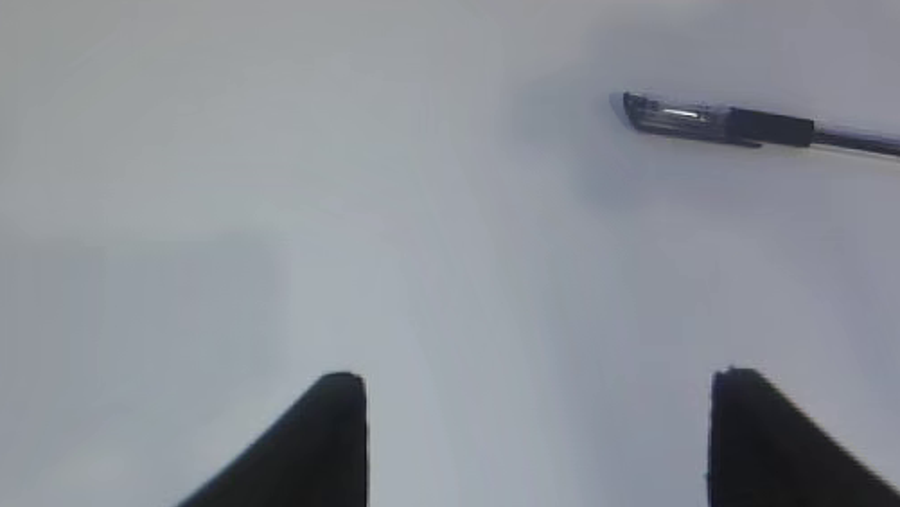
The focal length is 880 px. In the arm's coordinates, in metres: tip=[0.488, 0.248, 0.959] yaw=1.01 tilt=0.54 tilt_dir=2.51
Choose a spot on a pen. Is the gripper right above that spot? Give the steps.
Pen: at (735, 126)
Where the gripper would land: (509, 386)
Offset right in the image ≈ 0.079 m
Offset up in the image ≈ 0.091 m
Image right, in the arm's axes = (cos(yaw), sin(yaw)) = (cos(1.01), sin(1.01)) = (0.532, 0.847)
Image up, in the arm's axes = (-sin(yaw), cos(yaw)) = (-0.847, 0.532)
Move = offset right × image right + offset up × image up = 0.079 × (0.532, 0.847) + 0.091 × (-0.847, 0.532) = (-0.035, 0.115) m
New position = tip + move = (0.488, 0.248) + (-0.035, 0.115) = (0.453, 0.363) m
Distance to move = √((-0.035)² + 0.115²) = 0.120 m
Lined up (within 0.02 m)? 0.120 ≥ 0.02, so no
